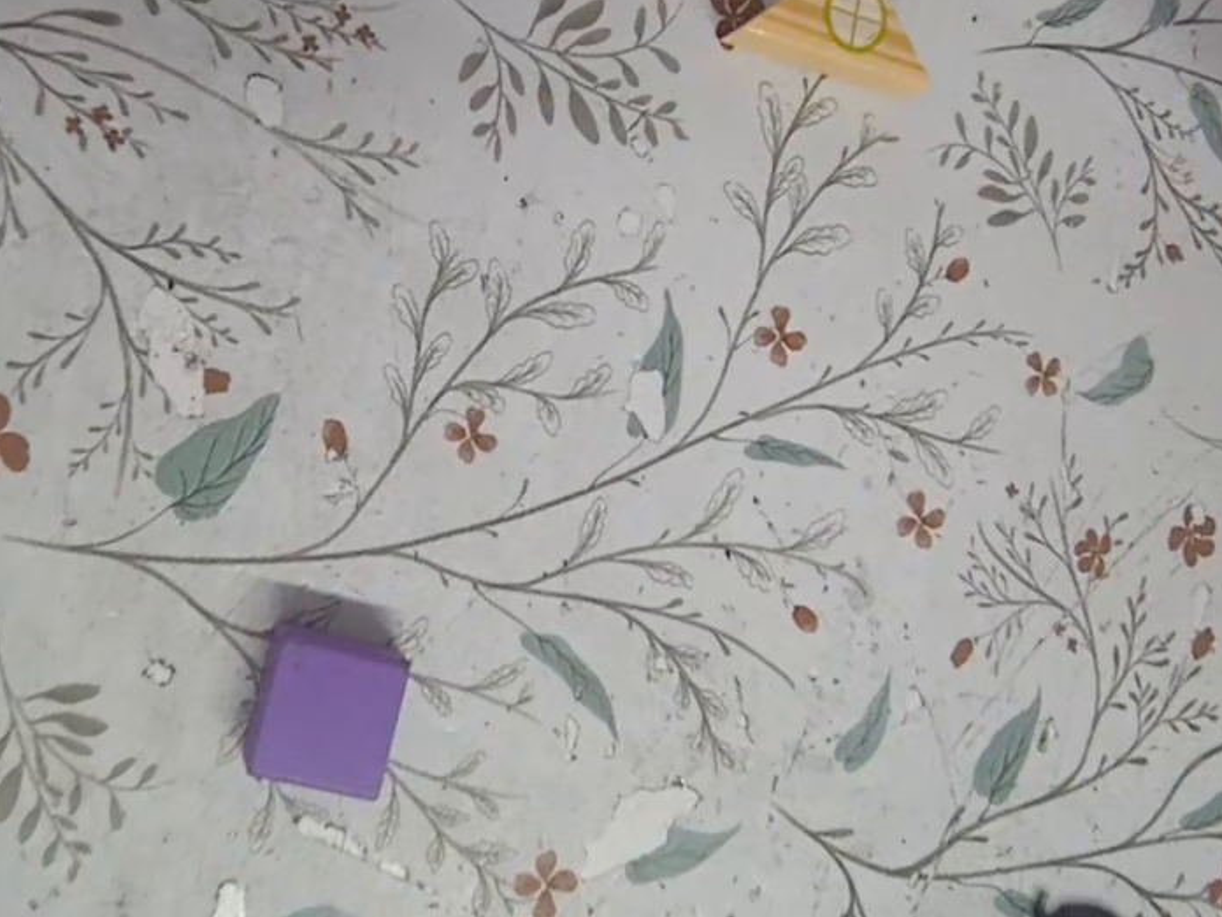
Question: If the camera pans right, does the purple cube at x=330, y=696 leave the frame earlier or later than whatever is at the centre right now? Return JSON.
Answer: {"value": "earlier"}

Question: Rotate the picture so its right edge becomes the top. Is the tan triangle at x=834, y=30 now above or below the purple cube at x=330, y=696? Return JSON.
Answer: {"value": "above"}

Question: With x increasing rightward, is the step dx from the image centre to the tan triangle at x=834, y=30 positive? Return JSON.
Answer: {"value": "yes"}

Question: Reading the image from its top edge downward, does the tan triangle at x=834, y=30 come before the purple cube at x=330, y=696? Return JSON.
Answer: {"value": "yes"}

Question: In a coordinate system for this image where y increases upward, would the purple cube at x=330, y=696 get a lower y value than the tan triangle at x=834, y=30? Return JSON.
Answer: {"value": "yes"}

